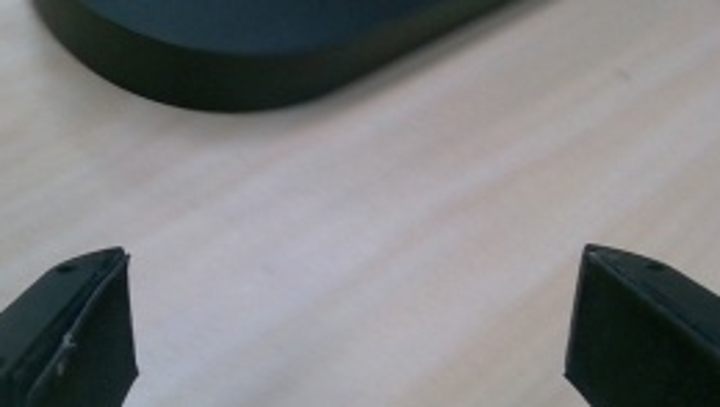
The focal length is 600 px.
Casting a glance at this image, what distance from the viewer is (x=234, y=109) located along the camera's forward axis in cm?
20.0

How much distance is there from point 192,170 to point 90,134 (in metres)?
0.04

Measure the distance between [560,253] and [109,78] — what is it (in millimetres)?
162

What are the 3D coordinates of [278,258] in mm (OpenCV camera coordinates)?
(-25, 17, 183)

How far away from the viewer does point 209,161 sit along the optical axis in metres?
0.19

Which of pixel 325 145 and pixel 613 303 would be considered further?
pixel 325 145

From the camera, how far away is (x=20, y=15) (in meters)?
0.20

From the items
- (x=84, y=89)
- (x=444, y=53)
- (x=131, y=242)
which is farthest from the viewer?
(x=444, y=53)

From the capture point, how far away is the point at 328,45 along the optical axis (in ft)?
0.62

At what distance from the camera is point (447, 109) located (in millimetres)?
229

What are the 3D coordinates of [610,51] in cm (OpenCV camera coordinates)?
(10.3, -6.3, 26.8)

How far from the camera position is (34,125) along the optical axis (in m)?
0.18

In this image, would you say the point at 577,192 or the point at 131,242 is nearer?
the point at 131,242

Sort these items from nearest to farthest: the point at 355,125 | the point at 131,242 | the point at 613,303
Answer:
1. the point at 613,303
2. the point at 131,242
3. the point at 355,125

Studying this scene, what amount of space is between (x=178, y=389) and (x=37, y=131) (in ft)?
0.31

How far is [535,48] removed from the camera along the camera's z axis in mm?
257

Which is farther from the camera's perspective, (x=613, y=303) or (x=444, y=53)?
(x=444, y=53)

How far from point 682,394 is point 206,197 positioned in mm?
142

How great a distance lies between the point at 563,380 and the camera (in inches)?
7.40

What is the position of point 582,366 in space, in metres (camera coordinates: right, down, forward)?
(0.035, 0.026, 0.097)

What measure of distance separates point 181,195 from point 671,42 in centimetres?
22.3

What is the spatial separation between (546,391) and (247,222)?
105 mm

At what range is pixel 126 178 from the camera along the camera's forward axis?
182mm
